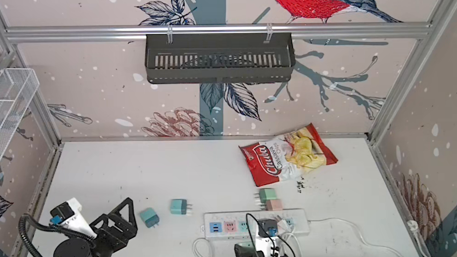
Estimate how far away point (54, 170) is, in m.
1.16
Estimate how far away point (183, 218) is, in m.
1.02
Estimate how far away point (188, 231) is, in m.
1.05
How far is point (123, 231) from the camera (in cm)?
66.5
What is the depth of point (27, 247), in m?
0.51
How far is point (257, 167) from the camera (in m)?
1.11
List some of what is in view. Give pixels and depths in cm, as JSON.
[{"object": "red cassava chips bag", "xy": [290, 154], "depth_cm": 110.5}]
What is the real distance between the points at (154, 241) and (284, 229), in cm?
37.8
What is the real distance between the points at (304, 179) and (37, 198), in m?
0.90
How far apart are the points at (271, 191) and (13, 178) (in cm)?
80.5
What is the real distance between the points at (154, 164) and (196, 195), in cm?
19.9
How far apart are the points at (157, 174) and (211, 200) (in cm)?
20.7
